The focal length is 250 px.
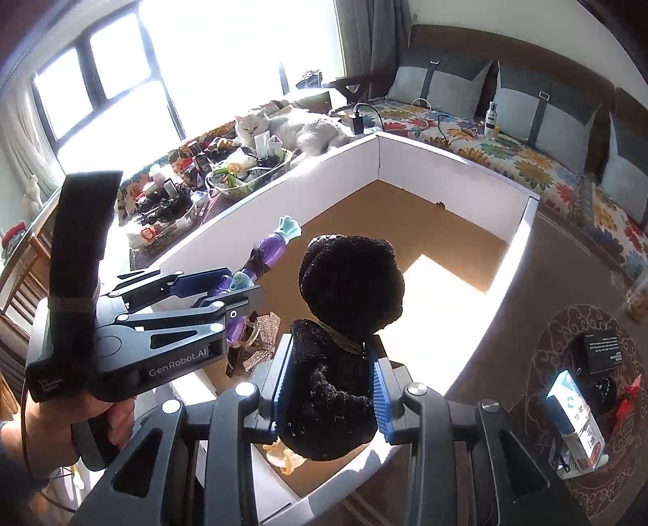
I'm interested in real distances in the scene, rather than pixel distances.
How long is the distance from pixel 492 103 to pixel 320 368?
112.3 cm

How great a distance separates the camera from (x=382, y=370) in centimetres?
9.3

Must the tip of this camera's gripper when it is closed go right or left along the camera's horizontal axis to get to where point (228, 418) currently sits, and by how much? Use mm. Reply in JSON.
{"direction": "left", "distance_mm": 31}

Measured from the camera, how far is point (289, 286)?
32.4 centimetres

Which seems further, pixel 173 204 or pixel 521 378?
pixel 173 204

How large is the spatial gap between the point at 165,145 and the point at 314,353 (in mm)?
3652

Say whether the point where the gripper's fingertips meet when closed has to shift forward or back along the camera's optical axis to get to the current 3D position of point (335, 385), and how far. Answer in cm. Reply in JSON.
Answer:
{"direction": "back", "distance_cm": 1.9}

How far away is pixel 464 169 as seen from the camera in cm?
30.9

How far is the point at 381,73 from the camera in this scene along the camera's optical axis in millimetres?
1181

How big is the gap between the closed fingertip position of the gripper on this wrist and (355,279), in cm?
4.1

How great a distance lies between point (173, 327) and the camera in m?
0.12

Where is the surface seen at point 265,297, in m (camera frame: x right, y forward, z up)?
(-0.080, 0.319, -0.027)

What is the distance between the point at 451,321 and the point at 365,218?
0.691 ft

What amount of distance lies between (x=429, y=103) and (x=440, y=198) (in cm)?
107.8

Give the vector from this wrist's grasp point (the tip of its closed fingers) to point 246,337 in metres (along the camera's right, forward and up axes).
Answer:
(-0.089, 0.125, -0.029)

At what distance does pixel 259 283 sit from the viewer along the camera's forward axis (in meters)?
0.33

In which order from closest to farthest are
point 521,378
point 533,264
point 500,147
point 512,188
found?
point 521,378 → point 512,188 → point 533,264 → point 500,147

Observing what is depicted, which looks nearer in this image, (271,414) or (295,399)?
(271,414)

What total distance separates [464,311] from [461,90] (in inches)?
50.35

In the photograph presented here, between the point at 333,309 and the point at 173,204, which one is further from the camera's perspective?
the point at 173,204

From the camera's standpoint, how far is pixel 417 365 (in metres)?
0.24

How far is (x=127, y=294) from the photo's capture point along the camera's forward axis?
0.446 ft

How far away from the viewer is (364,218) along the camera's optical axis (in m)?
0.39

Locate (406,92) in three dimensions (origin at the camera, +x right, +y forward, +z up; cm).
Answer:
(45.2, 108.3, 105.5)

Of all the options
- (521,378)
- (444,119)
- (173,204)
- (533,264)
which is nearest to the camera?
(521,378)

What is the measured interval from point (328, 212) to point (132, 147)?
3432 millimetres

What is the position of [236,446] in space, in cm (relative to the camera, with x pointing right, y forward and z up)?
(-2.4, 5.2, -4.5)
